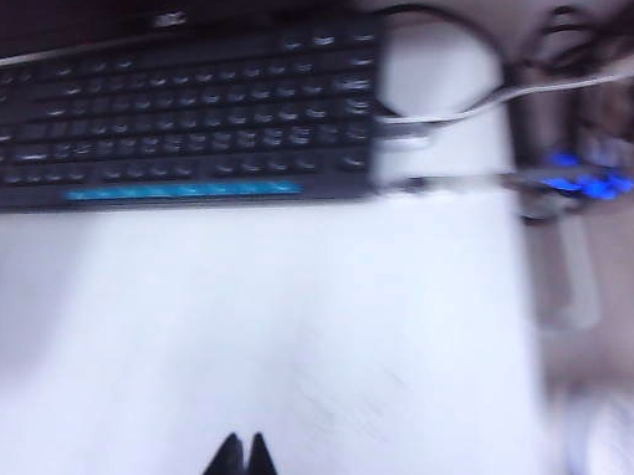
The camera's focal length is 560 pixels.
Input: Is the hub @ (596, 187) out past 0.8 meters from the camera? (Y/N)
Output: N.
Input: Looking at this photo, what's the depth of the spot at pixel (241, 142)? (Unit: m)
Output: 0.384
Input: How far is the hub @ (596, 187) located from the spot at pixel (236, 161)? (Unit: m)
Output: 0.238
